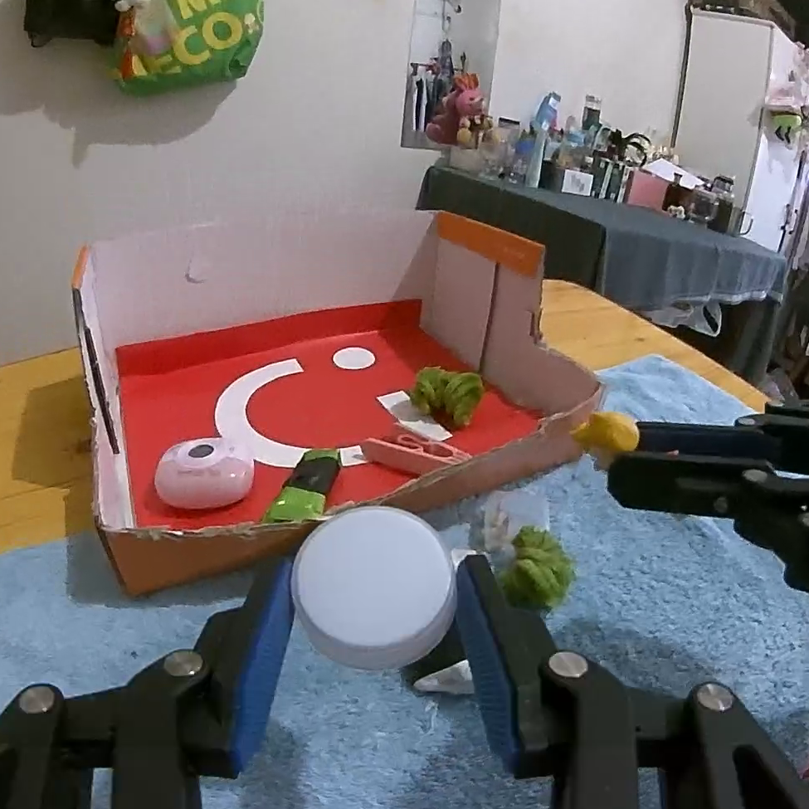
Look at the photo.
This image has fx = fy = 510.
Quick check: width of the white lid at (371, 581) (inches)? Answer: 1.4 inches
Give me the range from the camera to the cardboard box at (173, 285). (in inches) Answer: 13.0 inches
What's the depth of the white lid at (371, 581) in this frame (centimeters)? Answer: 11.2 centimeters
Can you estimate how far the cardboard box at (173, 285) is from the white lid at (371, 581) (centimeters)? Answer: 29.6 centimeters
